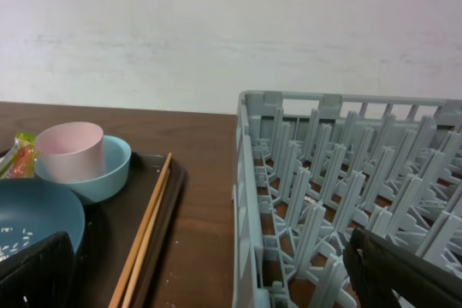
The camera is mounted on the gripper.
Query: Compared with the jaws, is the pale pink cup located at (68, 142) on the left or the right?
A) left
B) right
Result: A
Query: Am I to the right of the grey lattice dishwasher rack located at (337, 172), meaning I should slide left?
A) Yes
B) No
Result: B
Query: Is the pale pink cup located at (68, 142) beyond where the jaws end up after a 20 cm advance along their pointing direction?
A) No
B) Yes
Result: B
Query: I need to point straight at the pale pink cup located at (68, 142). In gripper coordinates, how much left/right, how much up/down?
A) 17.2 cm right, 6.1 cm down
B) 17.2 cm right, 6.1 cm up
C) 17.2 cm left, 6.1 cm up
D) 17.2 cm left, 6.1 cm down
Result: D
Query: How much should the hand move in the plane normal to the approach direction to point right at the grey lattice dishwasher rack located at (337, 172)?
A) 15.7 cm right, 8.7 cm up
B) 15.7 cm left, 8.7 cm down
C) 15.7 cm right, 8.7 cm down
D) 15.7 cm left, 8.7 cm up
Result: C
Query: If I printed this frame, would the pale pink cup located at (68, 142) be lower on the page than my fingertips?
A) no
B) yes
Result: A
